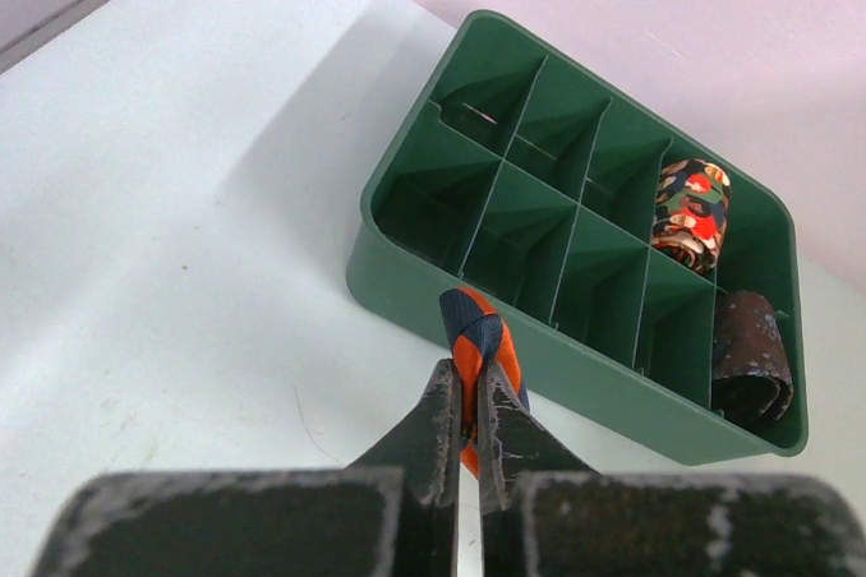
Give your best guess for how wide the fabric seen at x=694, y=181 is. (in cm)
4.9 cm
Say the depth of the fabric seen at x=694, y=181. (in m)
0.395 m
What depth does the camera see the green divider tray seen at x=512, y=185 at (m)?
0.364 m
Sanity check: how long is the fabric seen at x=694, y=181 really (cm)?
7.9 cm
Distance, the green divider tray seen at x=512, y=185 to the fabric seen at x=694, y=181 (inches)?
5.4 in
